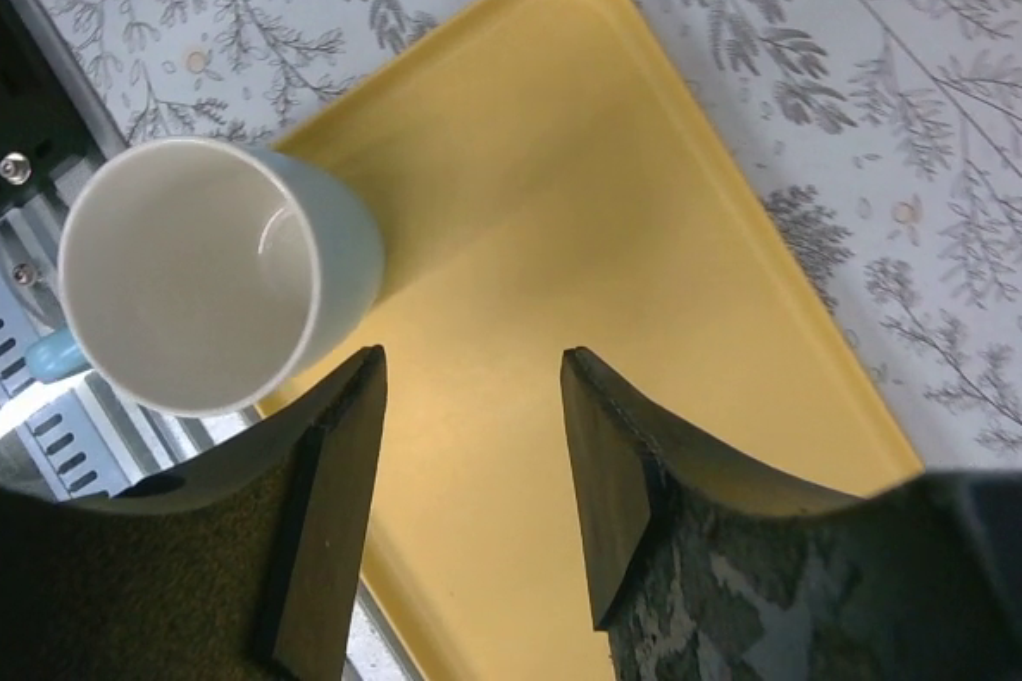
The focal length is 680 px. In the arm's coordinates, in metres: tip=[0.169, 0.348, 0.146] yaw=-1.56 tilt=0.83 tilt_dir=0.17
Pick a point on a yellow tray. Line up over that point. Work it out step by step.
Yellow tray: pixel (560, 202)
Going straight down, the gripper lands at: (533, 302)
Offset right in the image ~ 0.010 m
Offset up in the image ~ 0.040 m
Image right, in the arm's axes = (cos(yaw), sin(yaw)) = (cos(-1.56), sin(-1.56)) = (0.011, -1.000)
Image up, in the arm's axes = (-sin(yaw), cos(yaw)) = (1.000, 0.011)
Move = offset right * image right + offset up * image up = 0.010 * (0.011, -1.000) + 0.040 * (1.000, 0.011) = (0.040, -0.010) m
Goal = tip + move = (0.169, 0.348) + (0.040, -0.010) = (0.209, 0.338) m
Length of the move = sqrt(0.040**2 + (-0.010)**2) = 0.041 m
Already lined up (within 0.02 m)? 0.041 >= 0.02, so no
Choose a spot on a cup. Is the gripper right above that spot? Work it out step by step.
Cup: pixel (219, 262)
Going straight down, the gripper lands at: (533, 302)
Offset right in the image ~ -0.119 m
Offset up in the image ~ 0.017 m
Image right, in the arm's axes = (cos(yaw), sin(yaw)) = (cos(-1.56), sin(-1.56)) = (0.011, -1.000)
Image up, in the arm's axes = (-sin(yaw), cos(yaw)) = (1.000, 0.011)
Move = offset right * image right + offset up * image up = -0.119 * (0.011, -1.000) + 0.017 * (1.000, 0.011) = (0.016, 0.119) m
Goal = tip + move = (0.169, 0.348) + (0.016, 0.119) = (0.185, 0.467) m
Length of the move = sqrt(0.016**2 + 0.119**2) = 0.120 m
Lined up (within 0.02 m)? 0.120 >= 0.02, so no
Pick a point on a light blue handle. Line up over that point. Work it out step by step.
Light blue handle: pixel (54, 357)
Going straight down, the gripper lands at: (533, 302)
Offset right in the image ~ -0.145 m
Offset up in the image ~ -0.011 m
Image right, in the arm's axes = (cos(yaw), sin(yaw)) = (cos(-1.56), sin(-1.56)) = (0.011, -1.000)
Image up, in the arm's axes = (-sin(yaw), cos(yaw)) = (1.000, 0.011)
Move = offset right * image right + offset up * image up = -0.145 * (0.011, -1.000) + (-0.011) * (1.000, 0.011) = (-0.013, 0.145) m
Goal = tip + move = (0.169, 0.348) + (-0.013, 0.145) = (0.156, 0.493) m
Length of the move = sqrt((-0.013)**2 + 0.145**2) = 0.146 m
Already lined up (within 0.02 m)? 0.146 >= 0.02, so no
